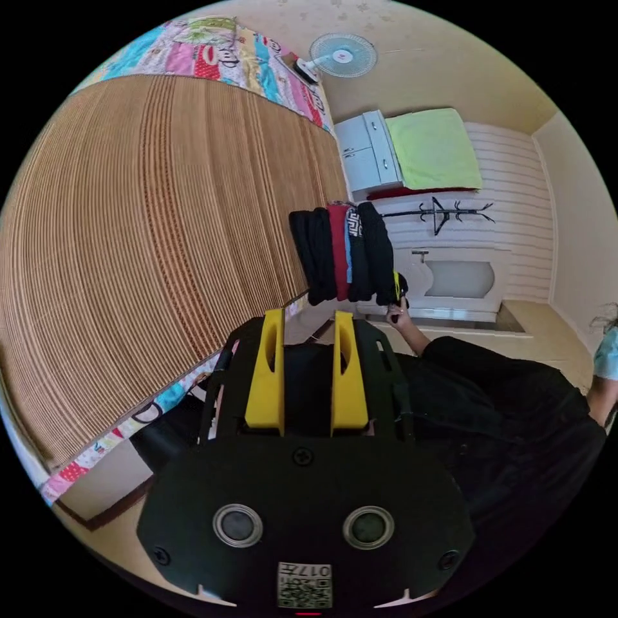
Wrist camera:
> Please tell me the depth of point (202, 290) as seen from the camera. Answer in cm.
35.9 cm
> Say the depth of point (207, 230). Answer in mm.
351 mm
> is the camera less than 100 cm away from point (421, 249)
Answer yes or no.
no
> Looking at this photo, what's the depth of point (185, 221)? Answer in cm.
30.3 cm
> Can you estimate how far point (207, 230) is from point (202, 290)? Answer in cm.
14.1 cm
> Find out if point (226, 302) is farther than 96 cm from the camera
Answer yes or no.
no
